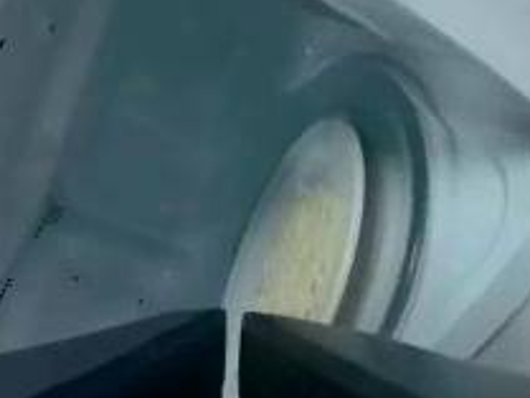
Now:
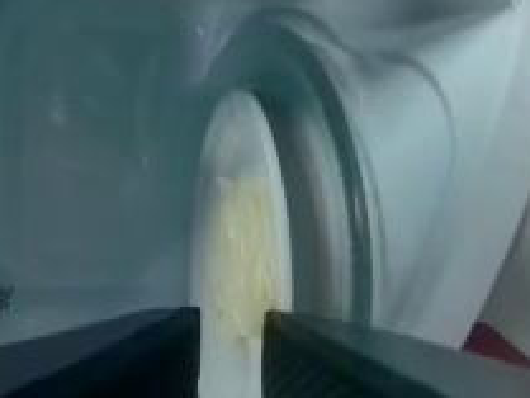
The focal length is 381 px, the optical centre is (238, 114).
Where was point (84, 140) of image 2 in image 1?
[178, 106]
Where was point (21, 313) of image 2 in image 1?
[68, 231]
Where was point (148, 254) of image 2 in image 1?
[192, 220]
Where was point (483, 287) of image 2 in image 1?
[481, 335]
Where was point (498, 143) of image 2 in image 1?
out of view
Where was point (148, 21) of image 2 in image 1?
[269, 24]
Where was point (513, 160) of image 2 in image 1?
out of view
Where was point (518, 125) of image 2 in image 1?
out of view
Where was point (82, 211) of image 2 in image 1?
[152, 164]
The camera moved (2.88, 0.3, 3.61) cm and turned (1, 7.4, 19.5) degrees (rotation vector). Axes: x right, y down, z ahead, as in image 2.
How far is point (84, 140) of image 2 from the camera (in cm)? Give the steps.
Match in image 1: (178, 106)
Lens distortion: too large to triangulate
Estimated depth ≈ 29.8 cm
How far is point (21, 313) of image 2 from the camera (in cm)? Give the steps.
Match in image 1: (68, 231)
Lens distortion: too large to triangulate
Estimated depth ≈ 28.7 cm
